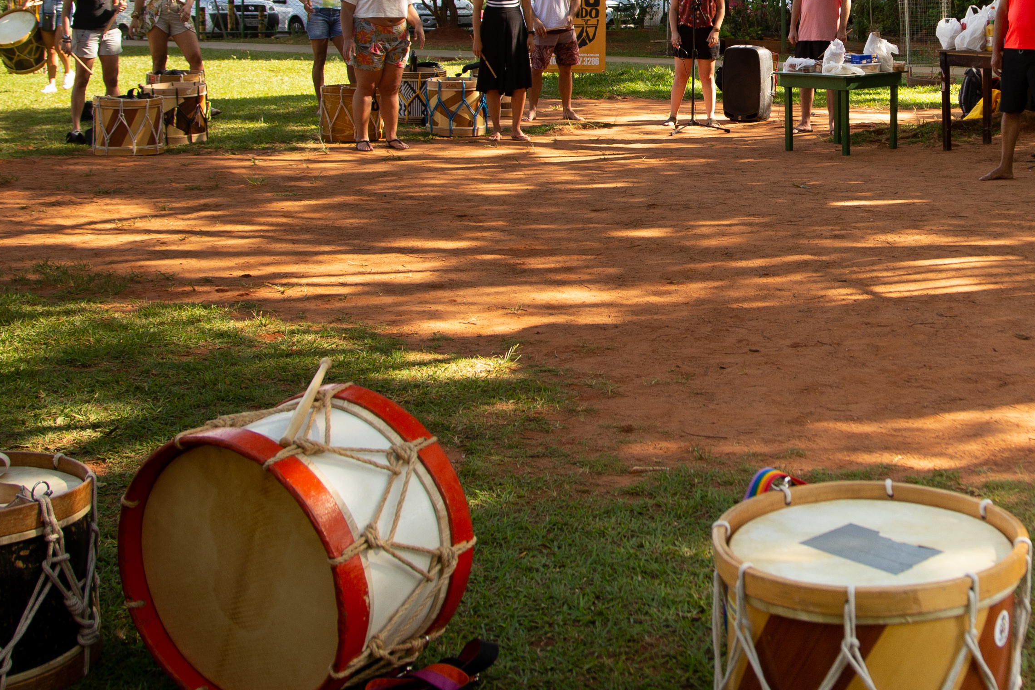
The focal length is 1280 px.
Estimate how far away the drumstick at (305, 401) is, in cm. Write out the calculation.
Endpoints: (329, 357), (284, 444)
Actual size: about 22.8 cm
Apparent size = sqrt((329 - 284)^2 + (444 - 357)^2) = 98 px
Depth = focal length * actual size / apparent size = 1280 * 22.8 / 98 = 297.8 cm
